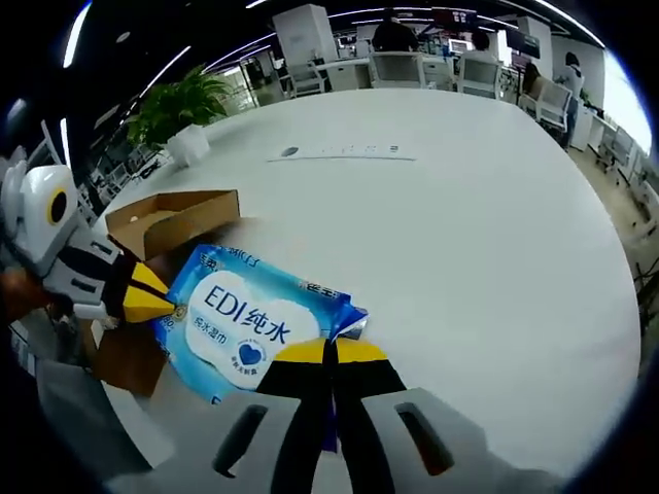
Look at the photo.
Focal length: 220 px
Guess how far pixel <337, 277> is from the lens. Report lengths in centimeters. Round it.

21

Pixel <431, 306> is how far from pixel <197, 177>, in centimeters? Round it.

60

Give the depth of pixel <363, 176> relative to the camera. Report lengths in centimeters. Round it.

31

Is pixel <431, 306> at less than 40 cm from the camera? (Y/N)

Y

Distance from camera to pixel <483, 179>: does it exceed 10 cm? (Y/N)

Y

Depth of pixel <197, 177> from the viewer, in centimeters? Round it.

49

